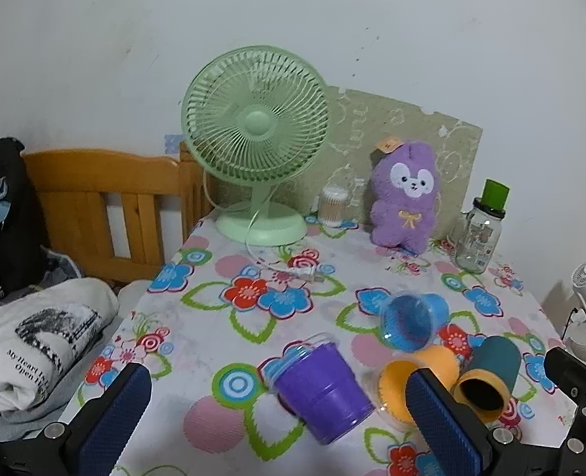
Find the green fan. Give the pixel, then the depth in centimeters.
x=257, y=144, 41.3 cm
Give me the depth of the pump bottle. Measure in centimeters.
not in the image
depth of the purple cup
Measure in centimeters.
21.8
Please tell me the depth of the purple plush toy as seen from the camera. Measure in centimeters.
55.0
